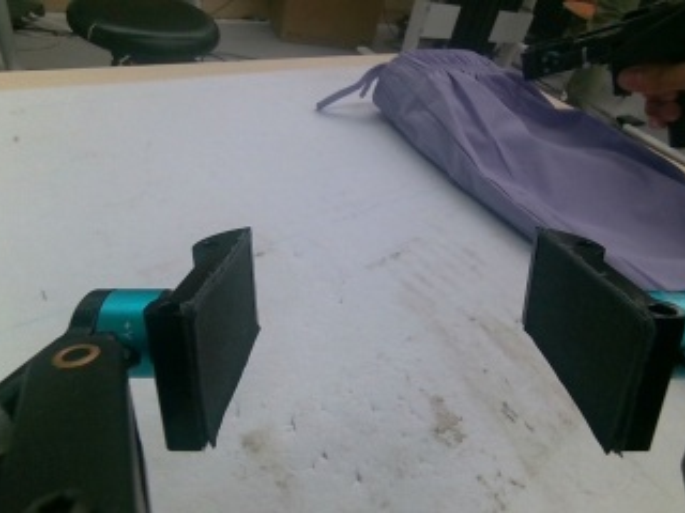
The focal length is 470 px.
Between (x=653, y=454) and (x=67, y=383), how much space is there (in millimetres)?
226

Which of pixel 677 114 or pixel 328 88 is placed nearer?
pixel 677 114

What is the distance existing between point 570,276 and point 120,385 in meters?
0.081

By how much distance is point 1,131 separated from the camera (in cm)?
27.3

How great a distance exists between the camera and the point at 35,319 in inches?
7.24

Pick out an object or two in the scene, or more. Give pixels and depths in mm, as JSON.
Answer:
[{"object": "garment", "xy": [561, 169], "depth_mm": 341}]

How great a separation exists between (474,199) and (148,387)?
0.792 feet

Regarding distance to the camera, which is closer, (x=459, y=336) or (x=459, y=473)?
(x=459, y=473)

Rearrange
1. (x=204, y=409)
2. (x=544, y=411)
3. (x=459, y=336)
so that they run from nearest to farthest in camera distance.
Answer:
(x=204, y=409), (x=544, y=411), (x=459, y=336)

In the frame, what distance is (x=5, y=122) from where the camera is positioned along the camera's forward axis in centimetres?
28.0

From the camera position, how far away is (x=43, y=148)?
0.268 metres

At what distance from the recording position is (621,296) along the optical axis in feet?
0.251

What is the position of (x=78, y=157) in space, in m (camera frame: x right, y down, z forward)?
(-0.152, -0.057, 0.269)

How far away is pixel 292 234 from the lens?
25.6 centimetres

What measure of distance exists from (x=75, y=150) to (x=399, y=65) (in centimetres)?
24.2

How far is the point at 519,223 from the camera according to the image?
30.1 centimetres

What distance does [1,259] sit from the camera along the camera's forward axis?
0.664 feet

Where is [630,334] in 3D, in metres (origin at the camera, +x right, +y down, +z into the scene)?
(0.046, 0.013, 0.074)
